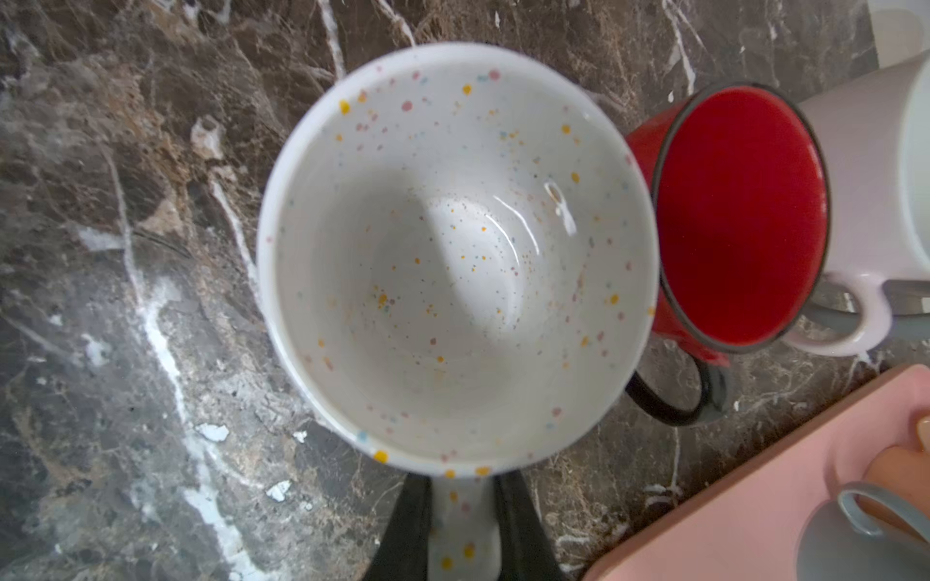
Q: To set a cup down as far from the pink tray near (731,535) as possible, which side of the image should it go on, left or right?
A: left
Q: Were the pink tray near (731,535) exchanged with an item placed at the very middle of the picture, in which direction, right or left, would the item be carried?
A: right
